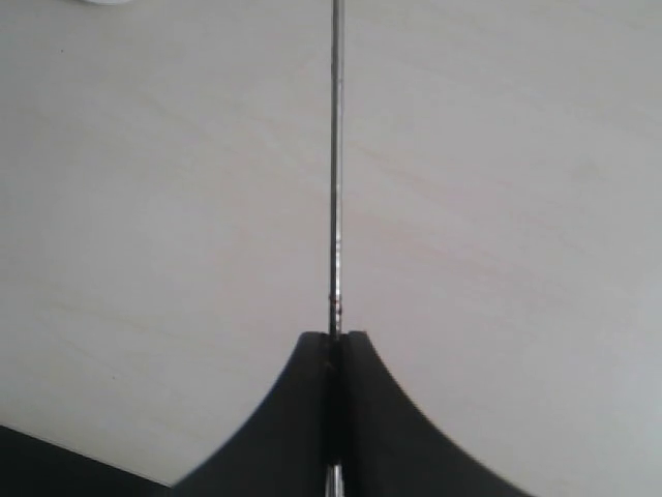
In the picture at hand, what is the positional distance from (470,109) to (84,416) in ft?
0.865

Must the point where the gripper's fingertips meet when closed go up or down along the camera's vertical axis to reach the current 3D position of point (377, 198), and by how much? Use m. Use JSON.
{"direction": "up", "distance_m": 0.050}

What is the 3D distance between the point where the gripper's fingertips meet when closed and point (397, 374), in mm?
163

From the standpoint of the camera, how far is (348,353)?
0.338ft

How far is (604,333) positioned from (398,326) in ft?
0.355

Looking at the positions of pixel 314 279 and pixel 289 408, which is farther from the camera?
pixel 314 279

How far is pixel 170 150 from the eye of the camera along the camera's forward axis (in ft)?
0.897

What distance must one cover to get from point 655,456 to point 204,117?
0.984 ft

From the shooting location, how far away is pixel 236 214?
10.76 inches

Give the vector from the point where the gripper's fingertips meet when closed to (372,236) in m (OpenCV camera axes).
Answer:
(0.022, -0.029, 0.152)

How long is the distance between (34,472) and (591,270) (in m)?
0.318

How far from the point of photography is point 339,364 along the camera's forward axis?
10.2 cm

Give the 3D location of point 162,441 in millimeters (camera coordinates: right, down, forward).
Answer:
(-89, 114, 276)

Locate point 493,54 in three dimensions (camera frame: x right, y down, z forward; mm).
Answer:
(87, -92, 270)

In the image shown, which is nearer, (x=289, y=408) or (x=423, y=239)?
(x=289, y=408)

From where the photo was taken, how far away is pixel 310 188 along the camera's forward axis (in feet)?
0.894

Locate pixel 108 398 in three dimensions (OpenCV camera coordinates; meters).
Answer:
(-0.119, 0.091, 0.276)

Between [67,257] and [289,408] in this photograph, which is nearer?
[289,408]

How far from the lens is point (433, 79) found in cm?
27.0

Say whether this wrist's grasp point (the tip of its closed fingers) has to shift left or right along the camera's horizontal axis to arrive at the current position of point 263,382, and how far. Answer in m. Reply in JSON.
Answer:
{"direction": "left", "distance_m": 0.037}

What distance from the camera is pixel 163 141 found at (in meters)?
0.273

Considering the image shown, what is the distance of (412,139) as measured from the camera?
0.889 feet

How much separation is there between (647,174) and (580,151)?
0.037 meters

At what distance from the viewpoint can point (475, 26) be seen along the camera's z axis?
27.0 cm

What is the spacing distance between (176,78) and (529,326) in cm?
22.9
